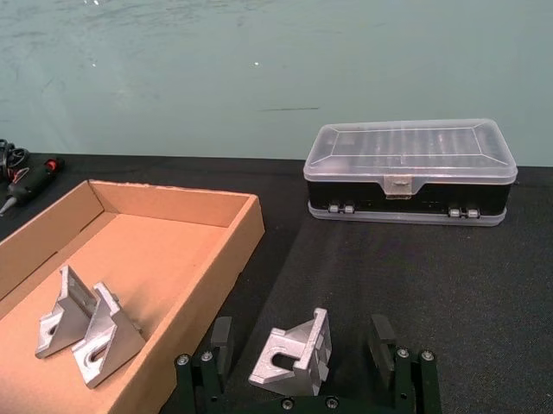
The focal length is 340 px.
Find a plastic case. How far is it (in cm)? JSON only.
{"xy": [406, 169], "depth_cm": 26.1}
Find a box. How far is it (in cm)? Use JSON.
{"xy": [246, 227], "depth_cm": 26.9}
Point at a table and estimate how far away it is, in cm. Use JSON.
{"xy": [483, 285], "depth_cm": 22.5}
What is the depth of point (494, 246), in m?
0.249
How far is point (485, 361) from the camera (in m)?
0.186
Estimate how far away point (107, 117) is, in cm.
86.4
